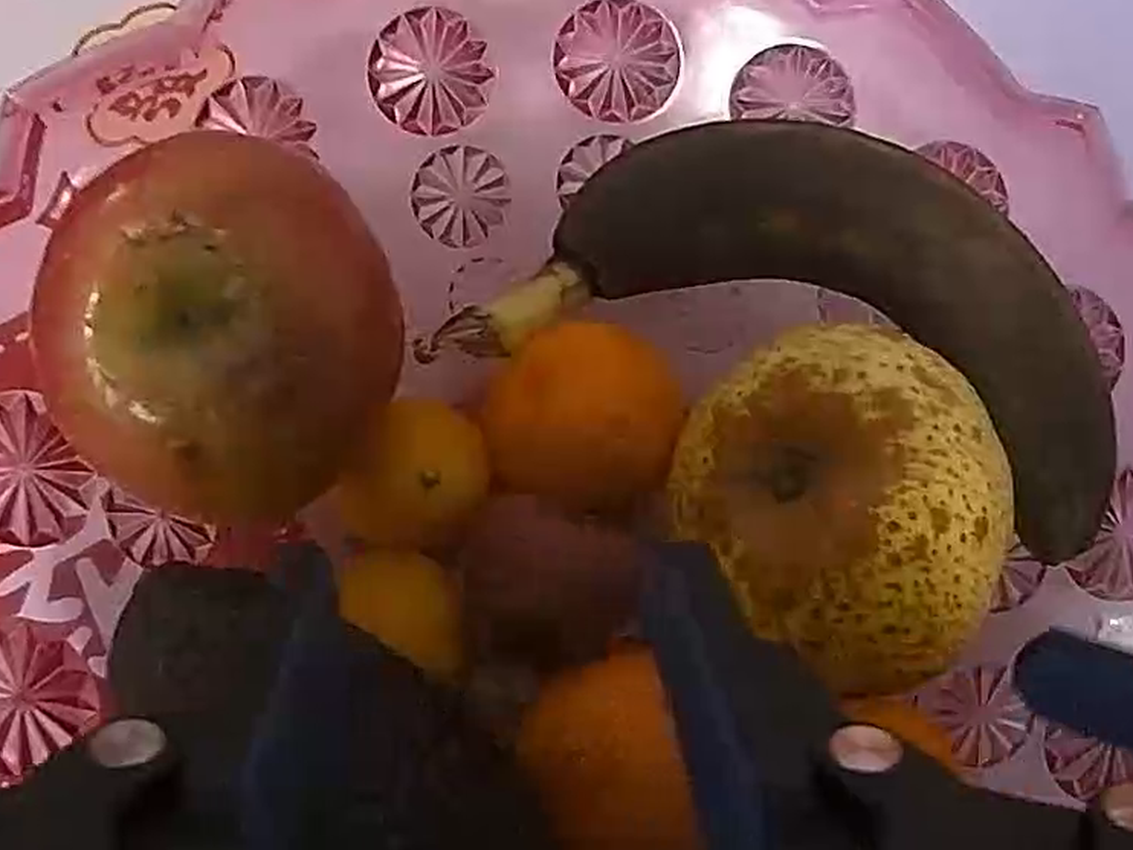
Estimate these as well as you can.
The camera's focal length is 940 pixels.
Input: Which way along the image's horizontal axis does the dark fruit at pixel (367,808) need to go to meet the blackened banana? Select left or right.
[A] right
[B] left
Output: [A]
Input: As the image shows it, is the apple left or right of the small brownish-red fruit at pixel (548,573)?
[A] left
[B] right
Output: [A]
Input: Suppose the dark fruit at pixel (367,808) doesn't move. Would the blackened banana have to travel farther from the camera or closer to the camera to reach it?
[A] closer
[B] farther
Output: [A]
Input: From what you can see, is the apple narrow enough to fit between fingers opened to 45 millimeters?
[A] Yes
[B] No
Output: [B]
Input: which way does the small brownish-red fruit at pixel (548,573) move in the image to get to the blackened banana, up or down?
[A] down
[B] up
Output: [B]
